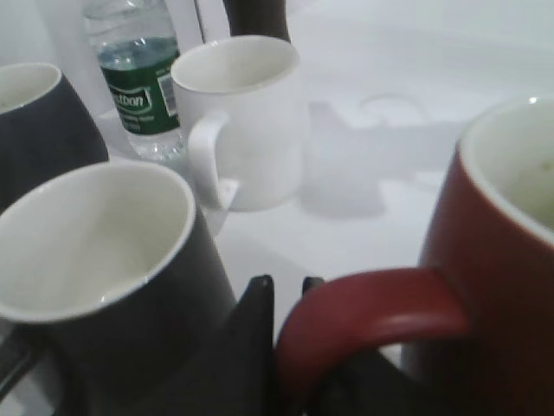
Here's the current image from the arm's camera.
The estimated depth of pixel column 428, row 94 from the camera is 15.1 inches.
Pixel column 138, row 89 lies at roughly 11.9 inches from the camera.
Pixel column 316, row 91 lies at roughly 16.1 inches from the camera.
